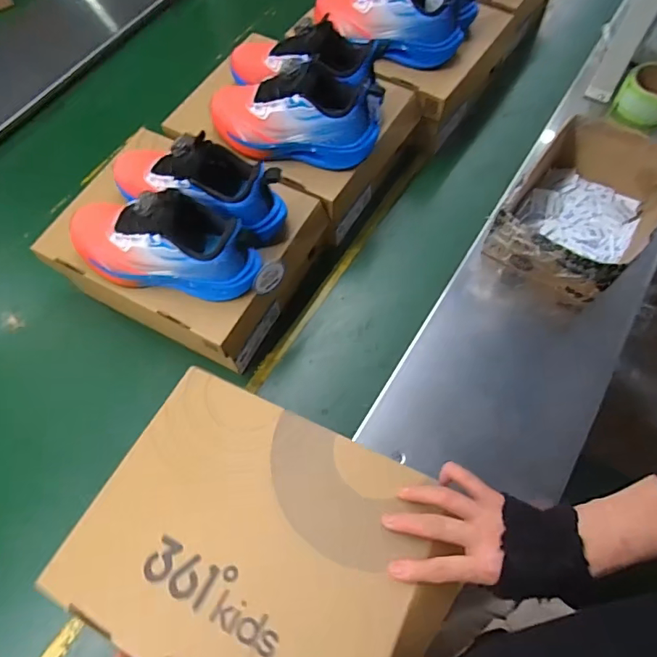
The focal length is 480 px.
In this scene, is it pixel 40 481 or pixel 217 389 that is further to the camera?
pixel 40 481

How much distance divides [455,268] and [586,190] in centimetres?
23.6

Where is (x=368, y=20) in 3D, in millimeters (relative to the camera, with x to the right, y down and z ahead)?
(61, -463, 727)

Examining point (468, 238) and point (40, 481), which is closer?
point (40, 481)

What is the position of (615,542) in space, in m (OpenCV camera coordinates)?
(0.214, 0.159, 0.360)

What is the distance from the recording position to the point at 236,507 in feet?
1.46

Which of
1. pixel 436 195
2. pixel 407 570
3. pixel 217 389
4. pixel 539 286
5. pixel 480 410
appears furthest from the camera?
pixel 436 195

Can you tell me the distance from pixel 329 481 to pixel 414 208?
48.8cm

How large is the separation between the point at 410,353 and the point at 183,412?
0.30 m

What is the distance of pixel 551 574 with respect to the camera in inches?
14.68

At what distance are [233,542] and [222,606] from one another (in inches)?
1.96

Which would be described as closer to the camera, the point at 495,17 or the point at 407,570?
the point at 407,570

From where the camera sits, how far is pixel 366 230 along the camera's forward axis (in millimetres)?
762

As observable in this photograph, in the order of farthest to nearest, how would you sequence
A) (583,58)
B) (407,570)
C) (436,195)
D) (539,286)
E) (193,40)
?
1. (193,40)
2. (583,58)
3. (436,195)
4. (539,286)
5. (407,570)

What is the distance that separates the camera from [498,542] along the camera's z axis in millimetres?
379

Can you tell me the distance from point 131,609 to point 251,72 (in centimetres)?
68.0

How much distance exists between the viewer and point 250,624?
39.0cm

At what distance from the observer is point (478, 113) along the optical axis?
0.90 m

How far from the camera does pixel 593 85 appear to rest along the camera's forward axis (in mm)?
835

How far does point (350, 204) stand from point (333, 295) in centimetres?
13.9

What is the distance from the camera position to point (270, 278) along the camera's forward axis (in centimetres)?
58.5

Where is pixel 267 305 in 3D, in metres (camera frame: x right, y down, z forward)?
(-0.081, -0.031, 0.649)

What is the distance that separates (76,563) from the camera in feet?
1.41
